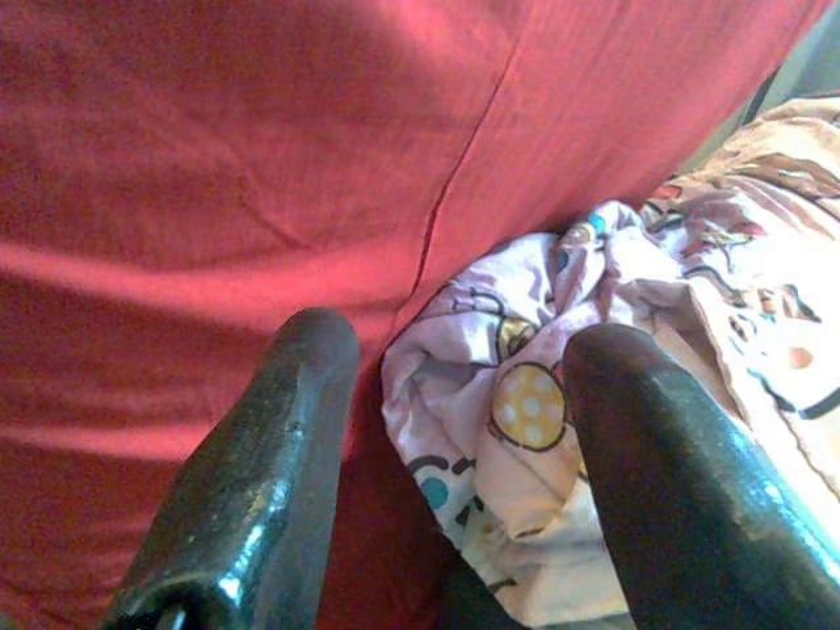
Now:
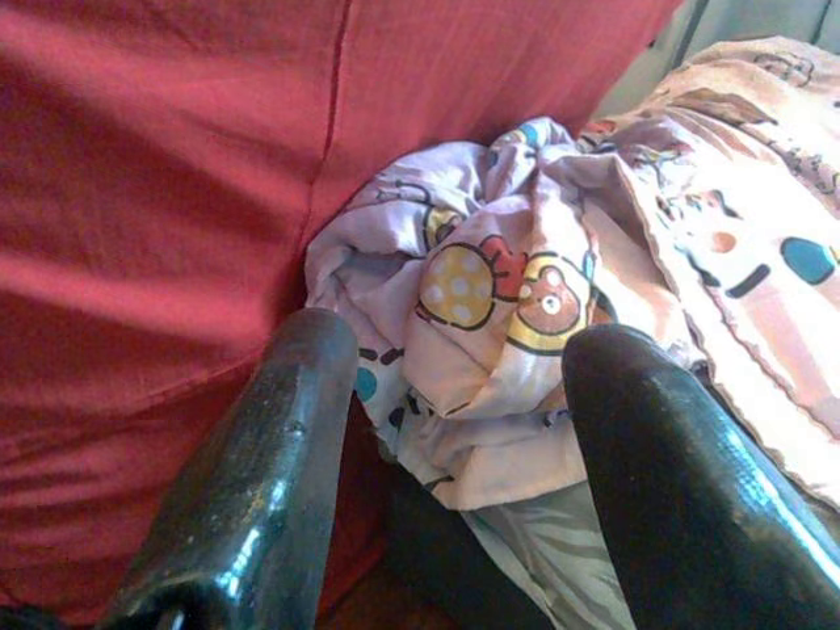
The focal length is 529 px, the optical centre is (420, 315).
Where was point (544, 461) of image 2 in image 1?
[608, 583]
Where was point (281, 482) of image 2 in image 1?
on the gripper
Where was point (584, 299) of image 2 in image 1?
hidden
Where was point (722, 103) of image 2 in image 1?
[797, 172]
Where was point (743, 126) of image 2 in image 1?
[820, 202]
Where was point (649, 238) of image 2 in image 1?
[721, 365]
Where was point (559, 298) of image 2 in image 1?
hidden
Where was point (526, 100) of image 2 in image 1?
[597, 194]
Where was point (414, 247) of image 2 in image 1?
[486, 358]
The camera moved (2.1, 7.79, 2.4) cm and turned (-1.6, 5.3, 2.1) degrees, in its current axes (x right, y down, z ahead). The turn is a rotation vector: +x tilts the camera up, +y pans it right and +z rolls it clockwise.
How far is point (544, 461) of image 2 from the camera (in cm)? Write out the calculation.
Same point in image 1: (608, 583)
Lens distortion: small
Corrected for the turn = (608, 583) rotated by (1.6, -5.3, -2.1) degrees = (561, 552)
Disparity in y = 552 - 461 = 91 px
Pixels from centre = 552 - 315 = 237 px
Depth = (focal length · move down - pixels from centre · move ahead) / disparity = (529 · 7.79 - 237 · 2.4) / 91 = (4120.91 - 568.8) / 91 = 3552.11 / 91 = 39.0 cm
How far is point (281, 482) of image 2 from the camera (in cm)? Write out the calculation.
Same point in image 1: it moves with the camera, so can't triangulate
Depth by eye ≈ 5.8 cm
